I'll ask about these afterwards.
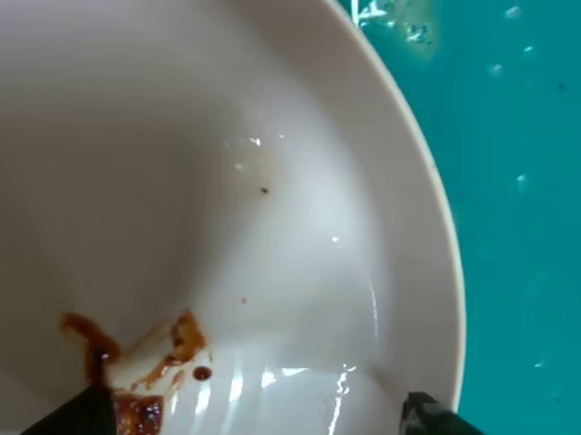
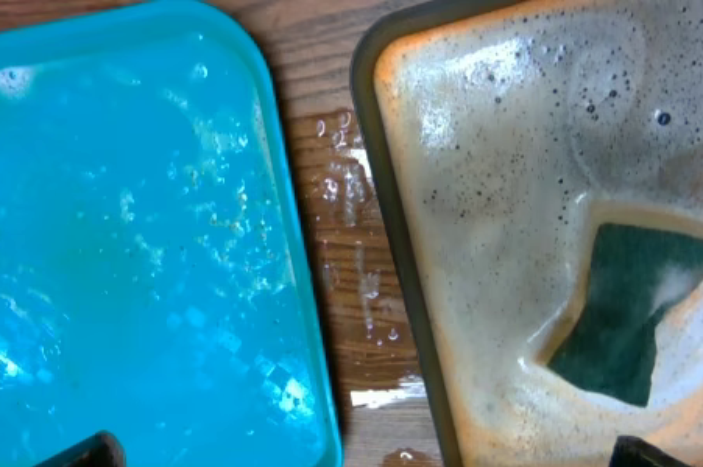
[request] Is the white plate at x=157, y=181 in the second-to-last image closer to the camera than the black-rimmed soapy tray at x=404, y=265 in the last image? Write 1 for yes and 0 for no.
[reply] 1
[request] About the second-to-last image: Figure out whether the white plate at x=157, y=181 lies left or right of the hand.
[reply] left
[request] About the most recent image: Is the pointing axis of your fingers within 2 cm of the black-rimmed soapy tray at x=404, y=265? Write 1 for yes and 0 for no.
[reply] 0
